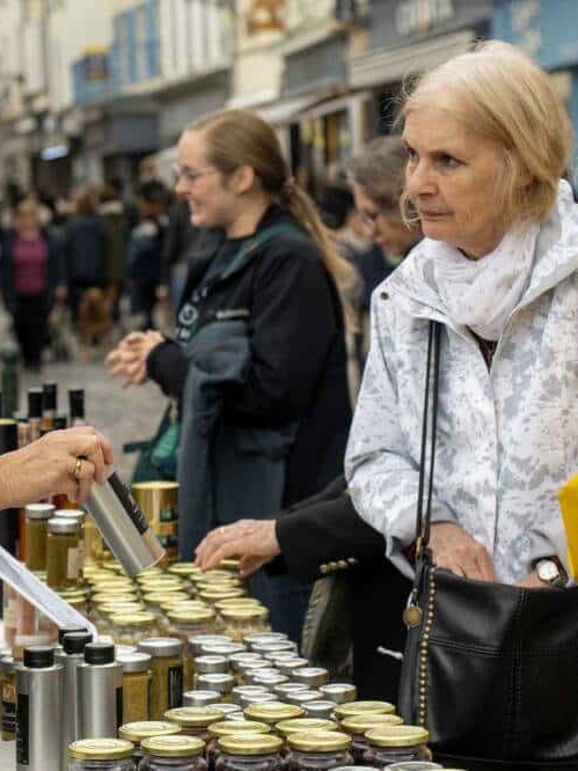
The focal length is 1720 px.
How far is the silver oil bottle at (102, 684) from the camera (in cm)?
269.3
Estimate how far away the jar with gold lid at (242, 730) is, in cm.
250.0
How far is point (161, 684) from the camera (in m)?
2.973
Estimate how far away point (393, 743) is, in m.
2.469
